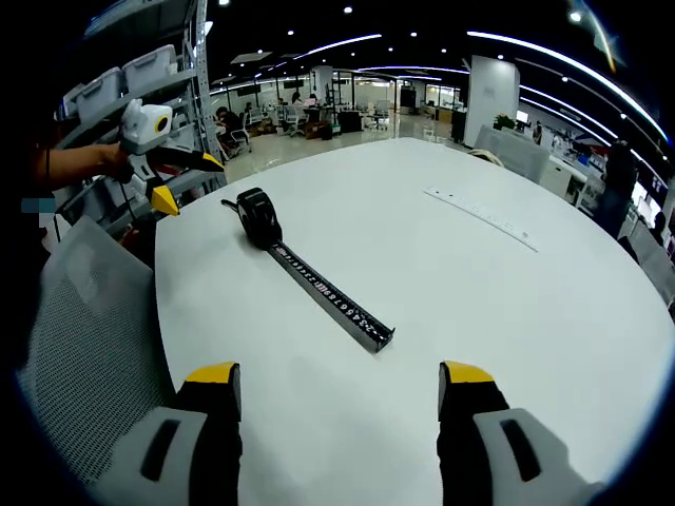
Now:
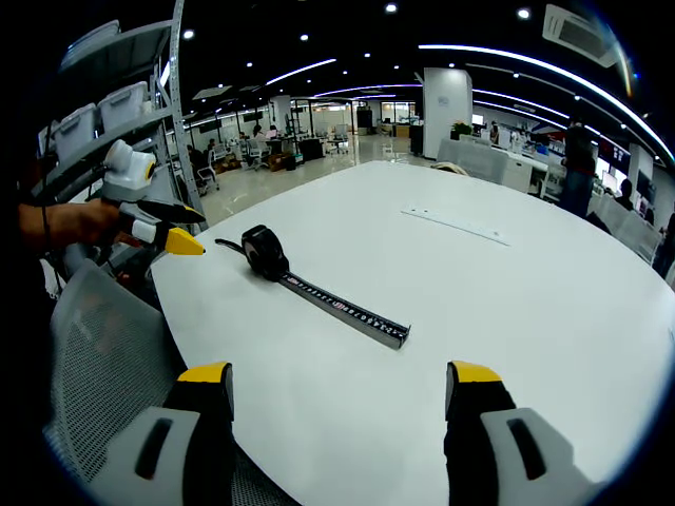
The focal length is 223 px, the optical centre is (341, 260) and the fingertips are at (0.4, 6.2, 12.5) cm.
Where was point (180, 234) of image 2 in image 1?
[159, 194]
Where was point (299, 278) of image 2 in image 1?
[288, 249]
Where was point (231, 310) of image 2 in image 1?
[218, 276]
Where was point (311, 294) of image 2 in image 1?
[296, 269]
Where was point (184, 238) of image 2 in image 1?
[161, 198]
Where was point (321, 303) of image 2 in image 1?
[303, 281]
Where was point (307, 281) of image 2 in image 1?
[295, 254]
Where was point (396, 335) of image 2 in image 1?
[376, 337]
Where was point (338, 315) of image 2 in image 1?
[317, 299]
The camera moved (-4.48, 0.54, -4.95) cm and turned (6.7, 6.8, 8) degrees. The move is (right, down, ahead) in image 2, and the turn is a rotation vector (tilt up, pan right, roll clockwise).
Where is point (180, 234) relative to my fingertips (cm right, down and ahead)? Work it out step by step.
Match in image 1: (159, 194)
Lens distortion: too large to triangulate
Depth ≈ 20.5 cm
Right of the camera ≈ -18.3 cm
Down from the camera ≈ -2.9 cm
Offset = (right, down, depth) − fingertips = (-18.3, -2.9, 20.5) − (0.4, 6.2, 12.5) = (-18.7, -9.1, 8.0) cm
Between the fingers? no
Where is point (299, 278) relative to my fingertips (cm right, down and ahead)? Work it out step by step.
Match in image 1: (288, 249)
Lens distortion: small
Without the rotation = (288, 249) rotated by (-6.7, -6.8, -8) degrees = (260, 285)
Shift in x = 260 − 299 = -39 px
Pixels from centre = 260 − 341 = -81 px
Depth = (focal length × move right − pixels from centre × move ahead) ÷ shift = (223 × (-4.48) − (-81) × (-4.95)) ÷ (-39) = (-999.04 − 400.95) ÷ (-39) = -1399.99 ÷ (-39) = 35.9 cm
Right of the camera ≈ -6.9 cm
Down from the camera ≈ 3.1 cm
Offset = (right, down, depth) − fingertips = (-6.9, 3.1, 35.9) − (0.4, 6.2, 12.5) = (-7.3, -3.1, 23.4) cm
Between the fingers? no
